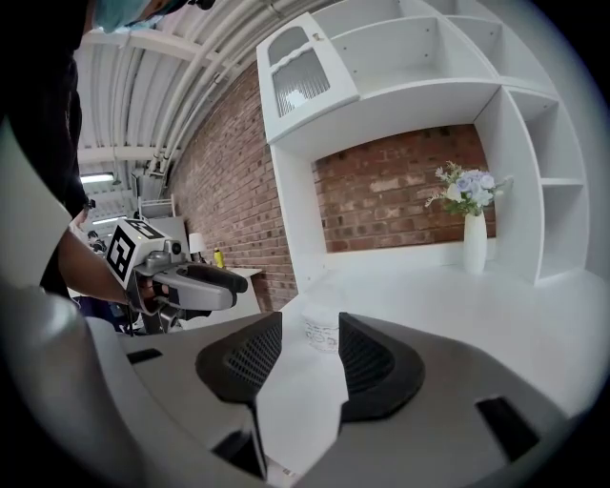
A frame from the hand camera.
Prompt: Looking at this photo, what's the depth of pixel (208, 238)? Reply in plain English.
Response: The camera is separated from pixel (208, 238) by 148.5 centimeters.

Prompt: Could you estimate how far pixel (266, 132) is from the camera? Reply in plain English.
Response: Pixel (266, 132) lies at roughly 40.1 centimeters from the camera.

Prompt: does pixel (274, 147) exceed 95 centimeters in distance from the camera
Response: no

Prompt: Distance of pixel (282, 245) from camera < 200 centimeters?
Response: yes

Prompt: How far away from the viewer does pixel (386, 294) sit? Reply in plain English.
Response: Pixel (386, 294) lies at roughly 36.5 centimeters from the camera.

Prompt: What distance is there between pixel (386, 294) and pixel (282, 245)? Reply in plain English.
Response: The 3D distance between pixel (386, 294) and pixel (282, 245) comes to 66.8 centimeters.

